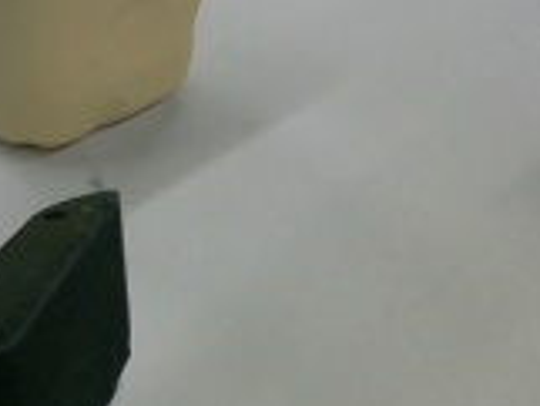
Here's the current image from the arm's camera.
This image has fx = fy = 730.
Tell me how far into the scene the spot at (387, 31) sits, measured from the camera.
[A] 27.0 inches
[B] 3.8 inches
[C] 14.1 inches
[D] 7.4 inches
C
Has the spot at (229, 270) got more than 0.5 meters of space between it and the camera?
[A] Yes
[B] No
B
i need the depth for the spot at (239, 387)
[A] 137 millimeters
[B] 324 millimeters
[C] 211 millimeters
C
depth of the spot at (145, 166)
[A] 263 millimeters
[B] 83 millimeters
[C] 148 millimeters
A
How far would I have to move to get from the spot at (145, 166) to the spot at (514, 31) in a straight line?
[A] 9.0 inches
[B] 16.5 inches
A
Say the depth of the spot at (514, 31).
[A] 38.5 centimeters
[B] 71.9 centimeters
A
